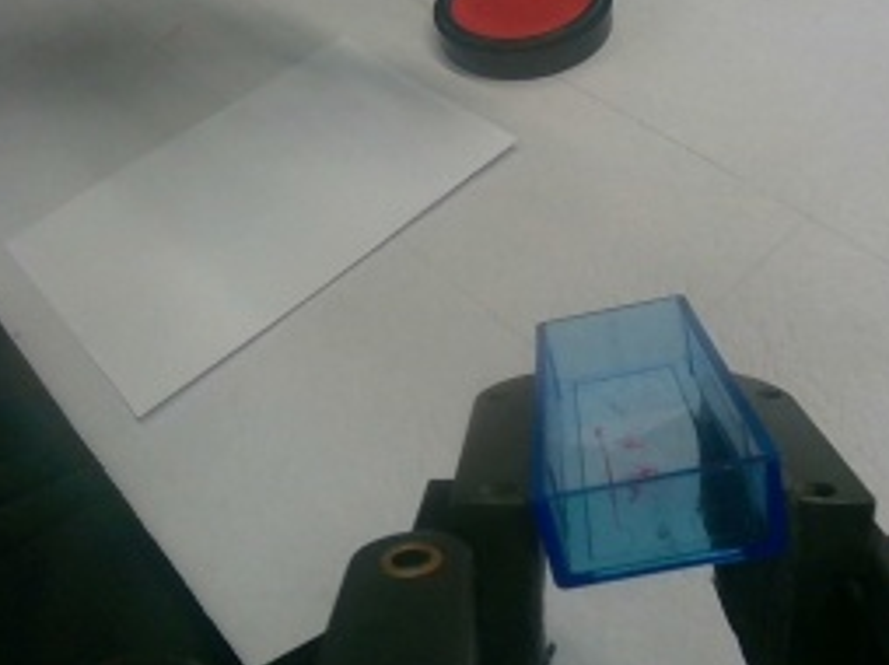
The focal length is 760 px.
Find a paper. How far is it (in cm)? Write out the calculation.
Position in the image: (176, 260)
Endpoints: (76, 329), (415, 87)
Apparent size = sqrt((415 - 76)^2 + (329 - 87)^2) = 417 px
True size: about 14.4 cm
Depth = focal length * true size / apparent size = 760 * 14.4 / 417 = 26.2 cm
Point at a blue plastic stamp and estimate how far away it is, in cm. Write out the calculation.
Position in the image: (656, 495)
Endpoints: (538, 454), (756, 421)
Apparent size = sqrt((756 - 538)^2 + (454 - 421)^2) = 220 px
True size: about 2.4 cm
Depth = focal length * true size / apparent size = 760 * 2.4 / 220 = 8.3 cm
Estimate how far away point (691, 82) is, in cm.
27.4
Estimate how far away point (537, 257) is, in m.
0.24
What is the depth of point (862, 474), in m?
0.19
